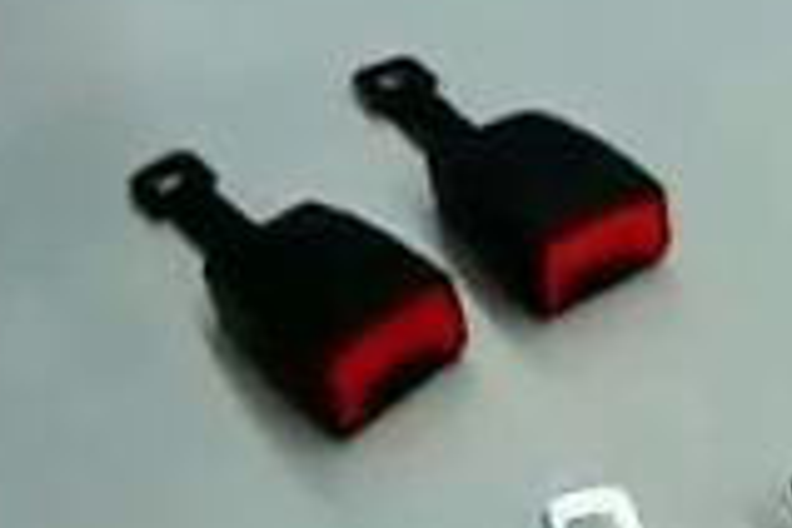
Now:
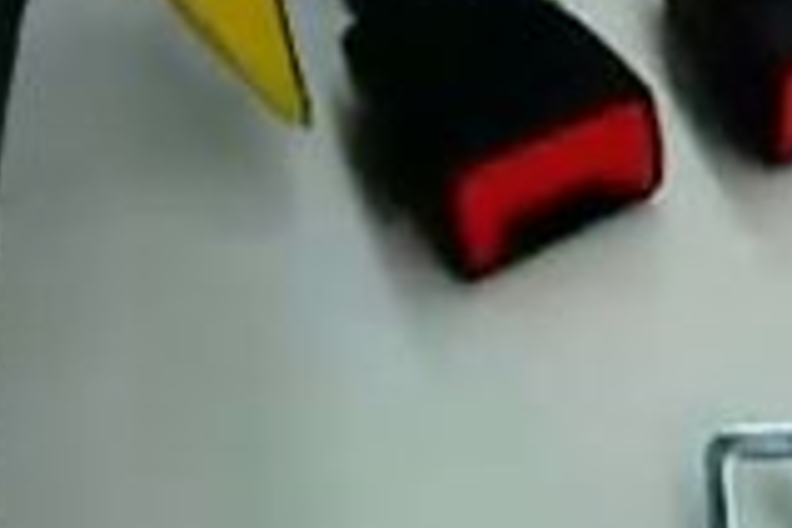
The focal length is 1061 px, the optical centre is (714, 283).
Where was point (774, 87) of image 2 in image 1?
[536, 258]
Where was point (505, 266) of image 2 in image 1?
[367, 422]
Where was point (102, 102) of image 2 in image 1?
[1, 339]
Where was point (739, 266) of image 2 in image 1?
[537, 389]
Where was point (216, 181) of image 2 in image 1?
[120, 391]
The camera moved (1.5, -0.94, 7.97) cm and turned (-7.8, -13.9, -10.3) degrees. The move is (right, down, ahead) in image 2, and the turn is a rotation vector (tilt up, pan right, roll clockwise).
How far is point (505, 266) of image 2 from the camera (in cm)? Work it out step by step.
Same point in image 1: (367, 422)
Lens distortion: too large to triangulate
Depth by eye ≈ 21.7 cm
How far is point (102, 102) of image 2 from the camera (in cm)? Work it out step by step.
Same point in image 1: (1, 339)
Lens distortion: too large to triangulate
Depth by eye ≈ 25.1 cm
